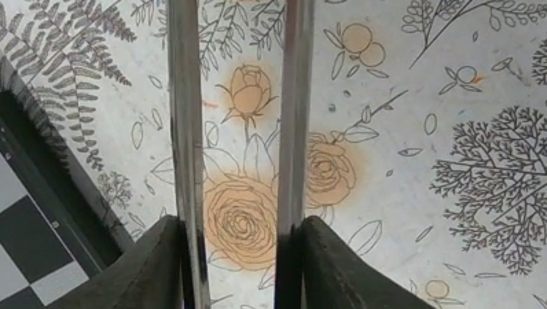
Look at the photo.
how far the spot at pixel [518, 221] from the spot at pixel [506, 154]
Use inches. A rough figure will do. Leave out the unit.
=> 1
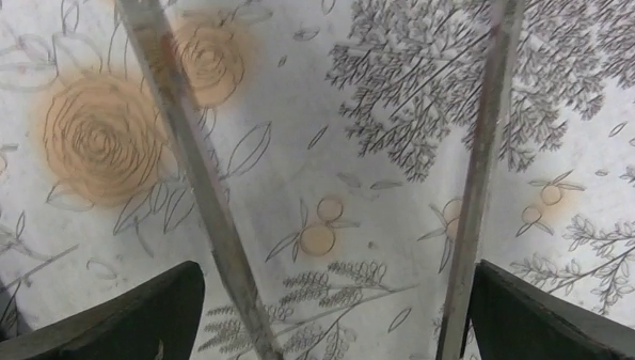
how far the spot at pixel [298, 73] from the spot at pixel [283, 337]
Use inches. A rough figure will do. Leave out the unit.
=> 3
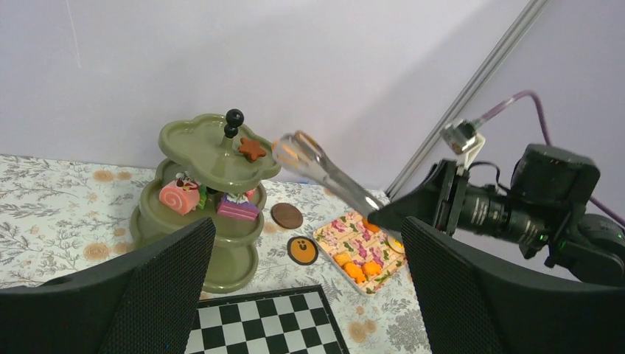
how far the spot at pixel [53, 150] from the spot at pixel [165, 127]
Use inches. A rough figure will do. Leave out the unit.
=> 14
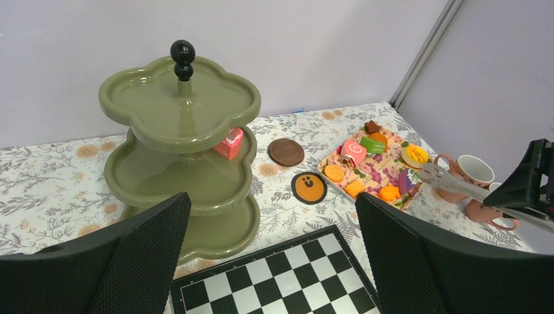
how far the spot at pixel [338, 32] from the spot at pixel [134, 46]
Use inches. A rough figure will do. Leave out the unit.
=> 18
